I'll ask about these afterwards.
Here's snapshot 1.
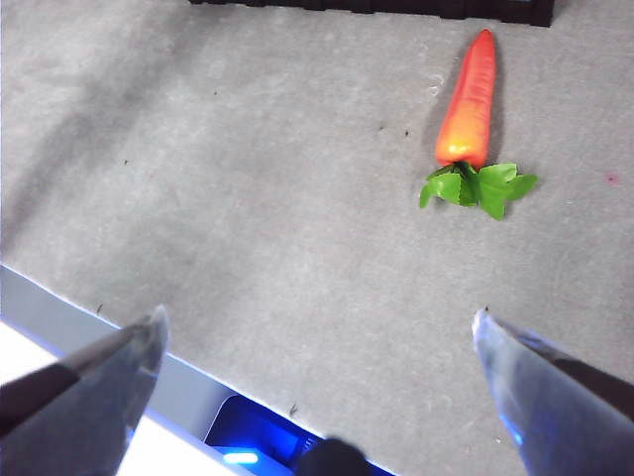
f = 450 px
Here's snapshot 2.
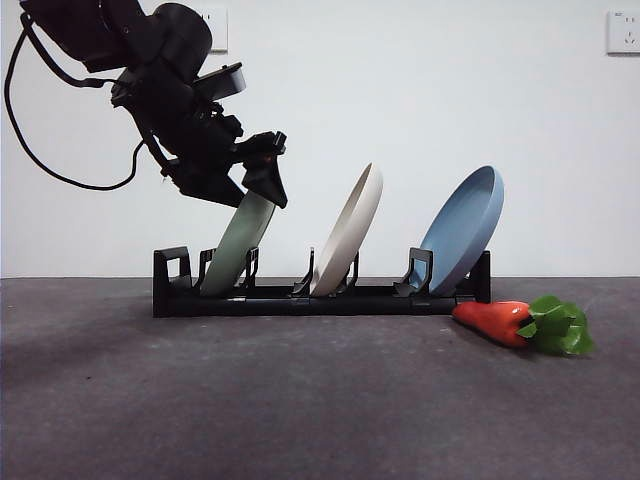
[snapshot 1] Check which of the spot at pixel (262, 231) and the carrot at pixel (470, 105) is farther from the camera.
The spot at pixel (262, 231)
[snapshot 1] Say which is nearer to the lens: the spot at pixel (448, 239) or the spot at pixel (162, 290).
The spot at pixel (448, 239)
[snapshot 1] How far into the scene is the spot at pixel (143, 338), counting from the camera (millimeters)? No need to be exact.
111 mm
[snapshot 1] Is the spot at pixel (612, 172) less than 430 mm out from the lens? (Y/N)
Y
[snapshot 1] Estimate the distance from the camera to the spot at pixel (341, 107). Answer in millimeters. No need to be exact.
422 mm
